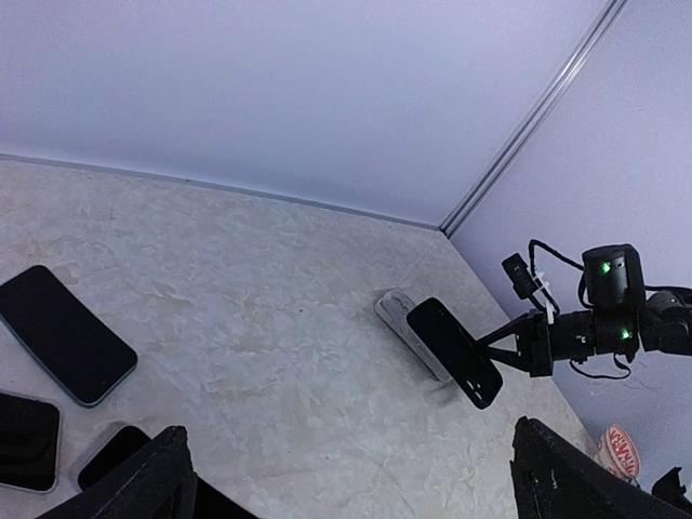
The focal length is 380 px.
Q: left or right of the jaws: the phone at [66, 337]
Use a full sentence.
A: With the gripper as reference, the phone at [66, 337] sits to the left.
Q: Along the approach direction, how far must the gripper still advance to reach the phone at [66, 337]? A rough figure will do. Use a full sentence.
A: The forward offset of the phone at [66, 337] from the gripper's fingertips along the tool axis is 14 cm.
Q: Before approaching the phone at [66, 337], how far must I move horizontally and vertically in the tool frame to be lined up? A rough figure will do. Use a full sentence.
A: Aligning the claw with the phone at [66, 337] in the tool frame takes 23 cm left and 8 cm down.
